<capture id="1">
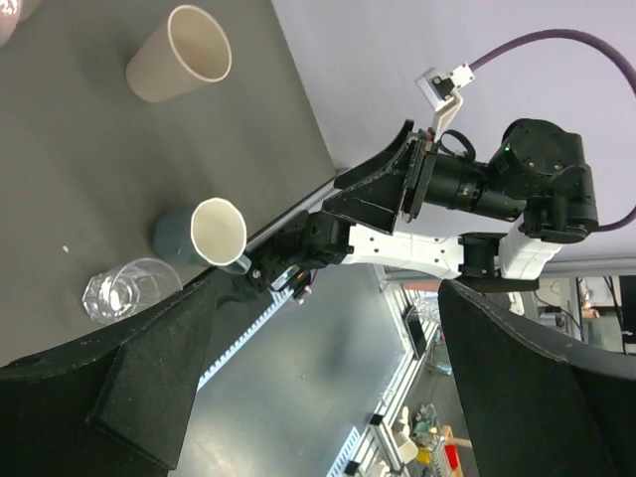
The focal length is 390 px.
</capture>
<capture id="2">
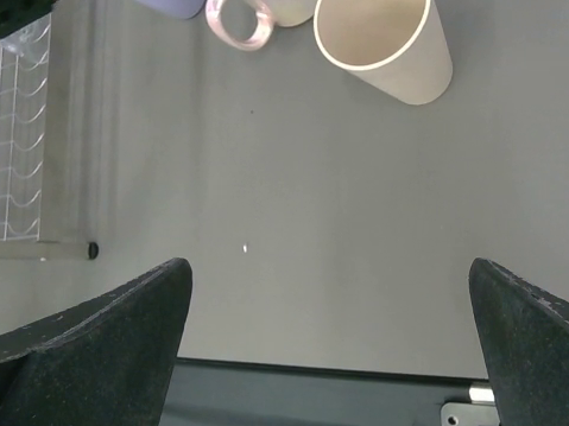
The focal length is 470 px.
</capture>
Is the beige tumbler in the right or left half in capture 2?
right
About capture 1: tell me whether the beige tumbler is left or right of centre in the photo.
left
